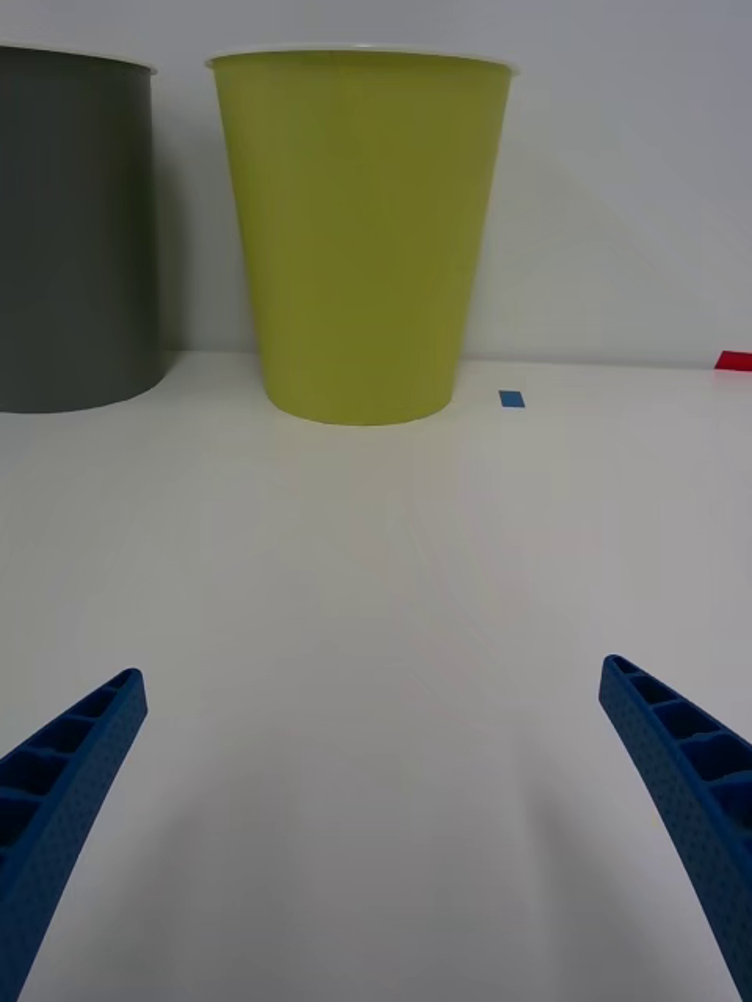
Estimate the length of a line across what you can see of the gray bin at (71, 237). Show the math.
True span ~ 22.9 cm
Edge pixels: (85, 57), (85, 407)
Apparent span = 407 - 57 = 350 px
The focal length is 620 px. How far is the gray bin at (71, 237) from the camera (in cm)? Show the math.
Distance = focal length * true span / apparent span = 620 * 22.9 / 350 = 40.6 cm
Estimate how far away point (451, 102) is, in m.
0.351
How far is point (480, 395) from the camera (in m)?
0.524
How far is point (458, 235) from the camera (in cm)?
40.8
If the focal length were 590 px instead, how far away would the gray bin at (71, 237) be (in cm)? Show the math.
Distance = focal length * true span / apparent span = 590 * 22.9 / 350 = 38.6 cm
